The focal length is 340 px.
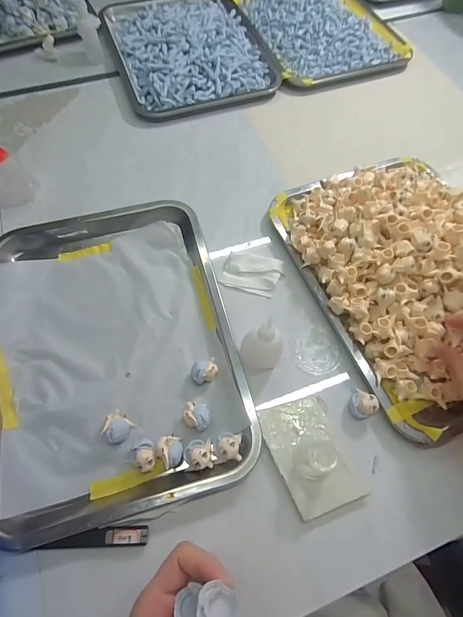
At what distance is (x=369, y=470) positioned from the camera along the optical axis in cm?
32.7

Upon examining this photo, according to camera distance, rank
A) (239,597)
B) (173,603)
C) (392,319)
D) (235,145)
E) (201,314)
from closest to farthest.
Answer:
(173,603) < (239,597) < (392,319) < (201,314) < (235,145)

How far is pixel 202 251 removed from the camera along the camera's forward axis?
419 millimetres

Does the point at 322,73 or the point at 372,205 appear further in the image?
the point at 322,73

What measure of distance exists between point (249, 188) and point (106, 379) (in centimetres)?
32.8

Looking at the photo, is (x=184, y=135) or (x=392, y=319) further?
(x=184, y=135)

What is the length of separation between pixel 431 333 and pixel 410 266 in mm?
73

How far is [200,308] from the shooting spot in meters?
0.400

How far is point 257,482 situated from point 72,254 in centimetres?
34.7

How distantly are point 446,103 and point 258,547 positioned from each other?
0.723 meters

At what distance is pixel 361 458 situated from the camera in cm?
33.0

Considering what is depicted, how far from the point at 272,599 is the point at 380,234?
0.382 metres

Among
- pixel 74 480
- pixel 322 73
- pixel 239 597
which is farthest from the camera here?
pixel 322 73

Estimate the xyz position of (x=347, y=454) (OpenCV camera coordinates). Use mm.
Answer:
(113, 142, 328)

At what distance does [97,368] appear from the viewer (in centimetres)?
36.3

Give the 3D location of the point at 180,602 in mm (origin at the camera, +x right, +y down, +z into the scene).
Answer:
(-32, 184, 209)

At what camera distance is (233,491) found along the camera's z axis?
0.318 metres

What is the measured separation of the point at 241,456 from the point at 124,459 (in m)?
0.114

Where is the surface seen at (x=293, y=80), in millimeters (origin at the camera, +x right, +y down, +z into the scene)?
(108, -397, 588)

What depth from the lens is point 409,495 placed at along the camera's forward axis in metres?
0.323

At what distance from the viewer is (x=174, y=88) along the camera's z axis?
0.551m

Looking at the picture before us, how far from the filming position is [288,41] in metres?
0.632
